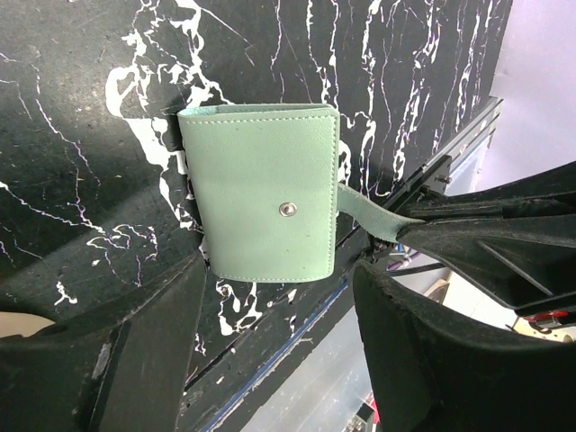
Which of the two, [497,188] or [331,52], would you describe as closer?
[497,188]

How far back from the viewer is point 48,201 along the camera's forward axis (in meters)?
0.145

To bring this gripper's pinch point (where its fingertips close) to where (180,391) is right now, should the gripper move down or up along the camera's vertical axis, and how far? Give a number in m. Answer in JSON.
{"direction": "down", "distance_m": 0.038}

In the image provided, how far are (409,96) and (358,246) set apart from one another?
0.536ft

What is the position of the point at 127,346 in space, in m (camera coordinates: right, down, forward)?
(-0.033, 0.028, 0.076)

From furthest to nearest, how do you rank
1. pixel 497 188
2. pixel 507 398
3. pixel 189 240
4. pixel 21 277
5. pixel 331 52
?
pixel 331 52, pixel 189 240, pixel 497 188, pixel 21 277, pixel 507 398

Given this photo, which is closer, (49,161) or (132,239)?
(49,161)

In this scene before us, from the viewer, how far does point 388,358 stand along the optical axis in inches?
3.87

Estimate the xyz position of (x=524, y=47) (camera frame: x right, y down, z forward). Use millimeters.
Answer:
(359, -253, 515)

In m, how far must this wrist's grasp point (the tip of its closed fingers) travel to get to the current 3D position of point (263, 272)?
0.063

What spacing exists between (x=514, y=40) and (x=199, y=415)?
637 mm

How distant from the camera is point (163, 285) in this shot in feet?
0.345

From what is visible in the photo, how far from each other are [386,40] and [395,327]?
0.260 m

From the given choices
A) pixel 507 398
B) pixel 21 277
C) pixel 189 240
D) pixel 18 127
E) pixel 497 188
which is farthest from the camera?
pixel 189 240

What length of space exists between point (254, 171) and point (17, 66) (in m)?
0.100

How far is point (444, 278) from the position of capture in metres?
0.774

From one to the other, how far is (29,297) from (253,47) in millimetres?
164

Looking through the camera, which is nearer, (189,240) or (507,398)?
(507,398)

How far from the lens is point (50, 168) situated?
0.141 m

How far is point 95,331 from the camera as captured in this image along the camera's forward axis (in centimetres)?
6.9

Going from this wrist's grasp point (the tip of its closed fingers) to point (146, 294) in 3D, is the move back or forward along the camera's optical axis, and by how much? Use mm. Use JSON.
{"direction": "back", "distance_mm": 51}

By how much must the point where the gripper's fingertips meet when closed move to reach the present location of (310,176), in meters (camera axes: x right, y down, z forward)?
(0.016, -0.040, 0.028)

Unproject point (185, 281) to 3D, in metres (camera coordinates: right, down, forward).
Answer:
(-0.033, 0.021, 0.120)

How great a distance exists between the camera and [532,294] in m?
0.179

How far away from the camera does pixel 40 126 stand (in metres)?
0.133

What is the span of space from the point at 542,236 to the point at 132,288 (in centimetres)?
20.0

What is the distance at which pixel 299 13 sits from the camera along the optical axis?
8.03 inches
